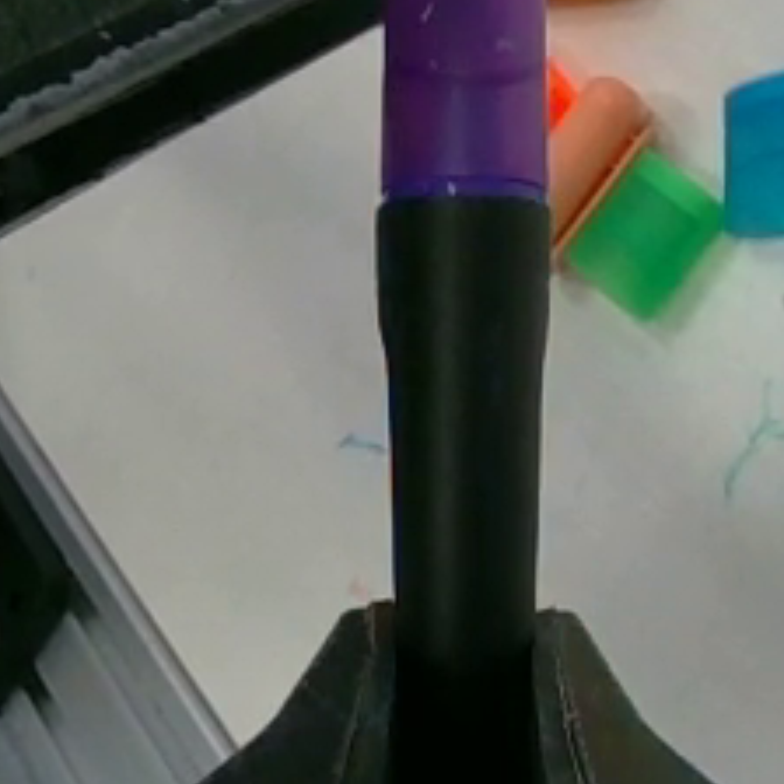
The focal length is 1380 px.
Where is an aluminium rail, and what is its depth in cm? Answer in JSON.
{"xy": [85, 761], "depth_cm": 38.6}
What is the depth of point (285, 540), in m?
0.36
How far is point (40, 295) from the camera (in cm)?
44.7
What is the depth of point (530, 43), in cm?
12.5
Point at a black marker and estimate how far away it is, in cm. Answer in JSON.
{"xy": [460, 393], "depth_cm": 12.2}
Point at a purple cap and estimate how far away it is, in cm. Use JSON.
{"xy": [467, 26], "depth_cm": 12.2}
